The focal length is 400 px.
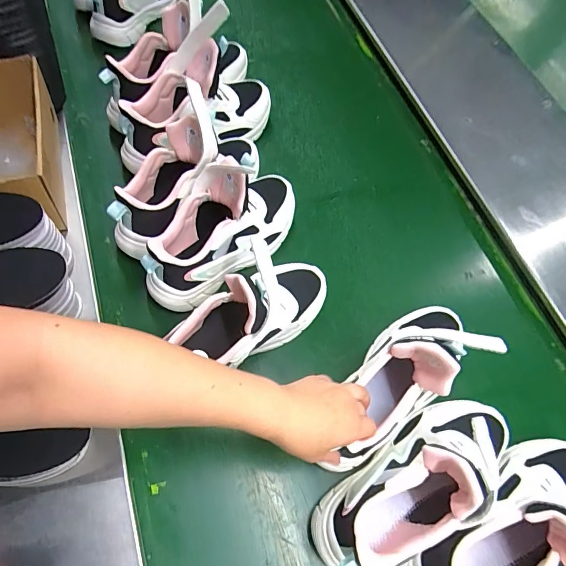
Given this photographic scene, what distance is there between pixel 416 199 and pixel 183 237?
372mm

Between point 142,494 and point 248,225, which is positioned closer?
point 142,494

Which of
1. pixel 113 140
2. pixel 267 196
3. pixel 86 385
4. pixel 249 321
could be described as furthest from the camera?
pixel 113 140

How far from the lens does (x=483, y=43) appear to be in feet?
2.612

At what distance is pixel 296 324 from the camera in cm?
48.9

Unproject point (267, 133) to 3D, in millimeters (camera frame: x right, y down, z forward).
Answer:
(-31, -244, 686)

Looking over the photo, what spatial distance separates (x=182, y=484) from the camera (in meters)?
0.421

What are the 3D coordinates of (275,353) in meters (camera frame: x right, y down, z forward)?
(-0.012, 0.091, 0.509)

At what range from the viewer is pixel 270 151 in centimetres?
66.7

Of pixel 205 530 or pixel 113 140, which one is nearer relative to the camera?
pixel 205 530

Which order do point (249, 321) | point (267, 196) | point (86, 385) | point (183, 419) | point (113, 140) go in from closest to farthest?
1. point (86, 385)
2. point (183, 419)
3. point (249, 321)
4. point (267, 196)
5. point (113, 140)

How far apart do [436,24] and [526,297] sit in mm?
563

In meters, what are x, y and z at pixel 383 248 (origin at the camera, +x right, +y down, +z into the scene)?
(0.142, -0.048, 0.618)

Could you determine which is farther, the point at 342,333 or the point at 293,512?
the point at 342,333

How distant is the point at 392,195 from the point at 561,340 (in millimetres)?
304

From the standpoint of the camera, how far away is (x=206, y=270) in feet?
1.570

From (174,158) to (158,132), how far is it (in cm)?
5.3

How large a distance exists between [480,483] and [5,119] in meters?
0.702

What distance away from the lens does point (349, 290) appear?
0.575 meters

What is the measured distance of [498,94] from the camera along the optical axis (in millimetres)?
799

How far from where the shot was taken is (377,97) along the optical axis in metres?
0.766

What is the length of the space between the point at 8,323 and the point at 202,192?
11.72 inches

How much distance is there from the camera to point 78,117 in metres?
0.647
